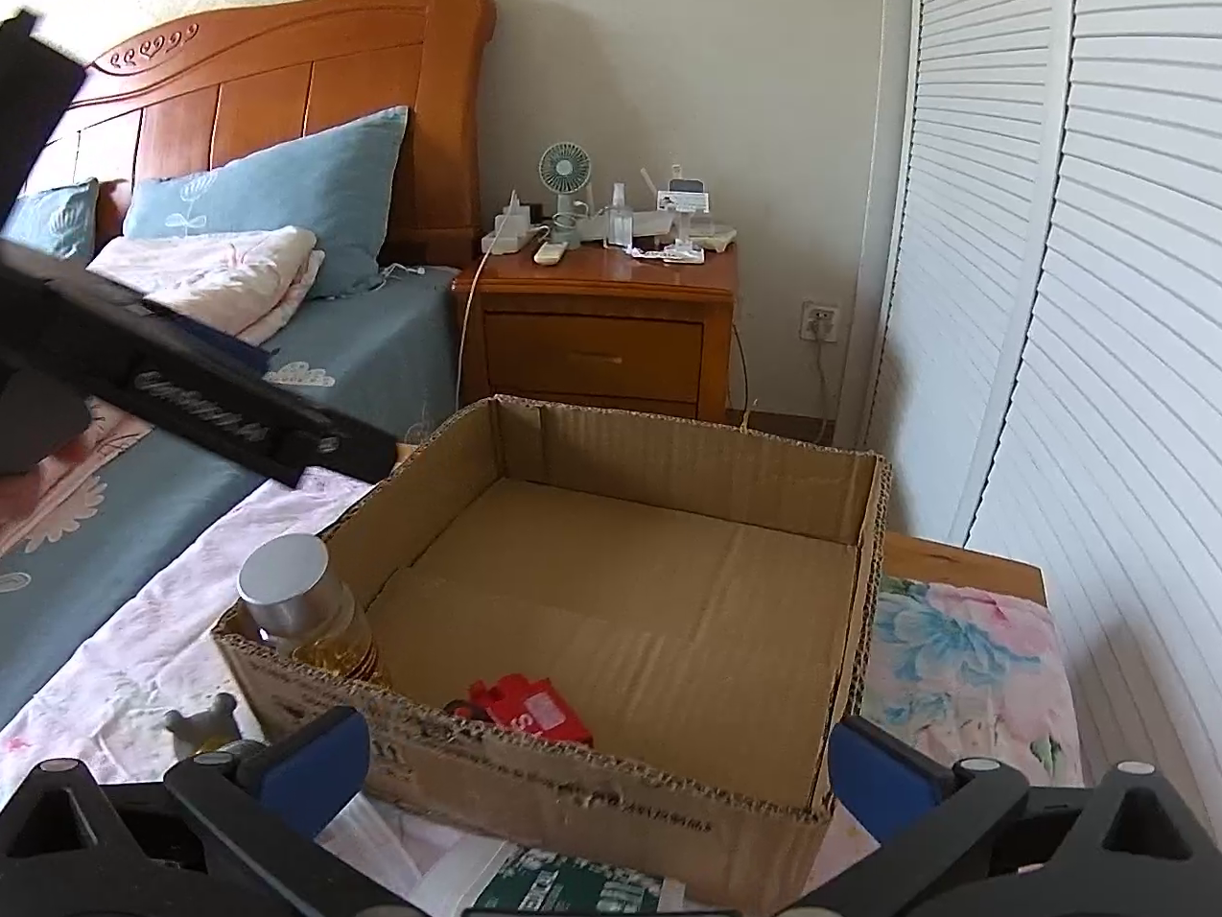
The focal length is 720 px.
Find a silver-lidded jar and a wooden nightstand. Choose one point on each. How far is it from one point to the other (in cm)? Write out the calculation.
Silver-lidded jar: at (302, 611), depth: about 25.8 cm
Wooden nightstand: at (590, 329), depth: about 115.4 cm
Gap in the image plane: about 40.4 cm
Depth gap = 115.4 - 25.8 = 89.6 cm
Straight-line distance = sqrt(gap in the image plane^2 + depth gap^2) = sqrt(40.4^2 + 89.6^2) = 98.3 cm
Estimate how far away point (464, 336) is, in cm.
120.1
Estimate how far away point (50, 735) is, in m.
0.309
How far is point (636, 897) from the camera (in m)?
0.219
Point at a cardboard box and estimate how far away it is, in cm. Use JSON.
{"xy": [686, 576], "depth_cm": 39.8}
